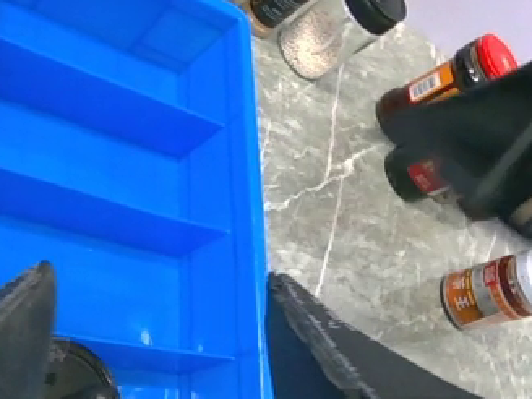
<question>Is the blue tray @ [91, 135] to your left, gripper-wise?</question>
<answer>Yes.</answer>
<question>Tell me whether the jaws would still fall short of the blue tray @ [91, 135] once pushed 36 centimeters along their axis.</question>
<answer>No.</answer>
